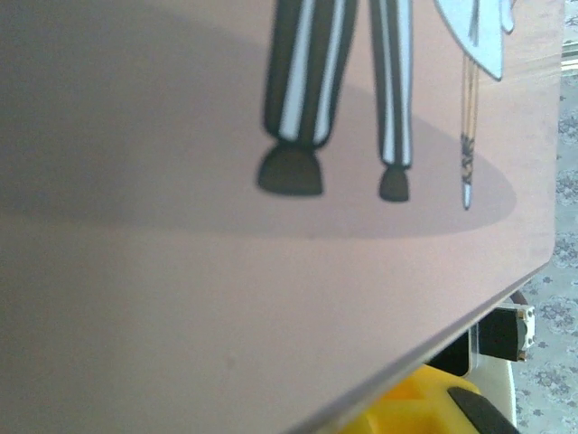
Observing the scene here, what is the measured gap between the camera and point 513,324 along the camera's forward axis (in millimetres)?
157

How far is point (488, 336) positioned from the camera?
0.530 ft

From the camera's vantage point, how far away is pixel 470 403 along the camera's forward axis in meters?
0.06

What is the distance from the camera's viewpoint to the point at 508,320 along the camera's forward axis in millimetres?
158
